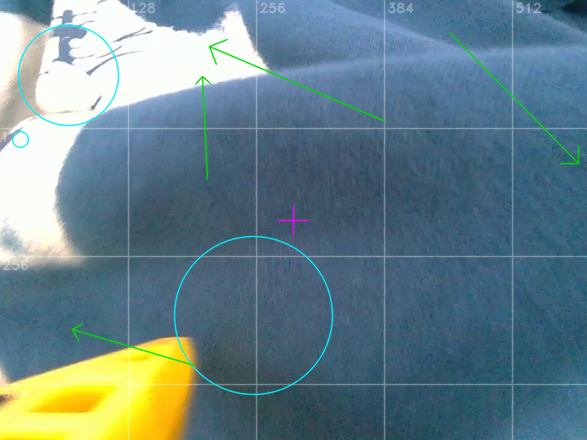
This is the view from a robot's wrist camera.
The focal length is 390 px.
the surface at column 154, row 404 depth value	0.074 m
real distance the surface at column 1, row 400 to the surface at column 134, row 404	0.021 m
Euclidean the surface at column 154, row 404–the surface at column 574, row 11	0.262 m
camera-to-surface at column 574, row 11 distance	0.201 m
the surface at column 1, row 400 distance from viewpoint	0.065 m
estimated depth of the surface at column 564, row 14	0.200 m
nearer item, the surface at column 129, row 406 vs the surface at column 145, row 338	the surface at column 129, row 406
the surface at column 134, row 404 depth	0.067 m
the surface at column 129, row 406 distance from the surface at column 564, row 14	0.259 m
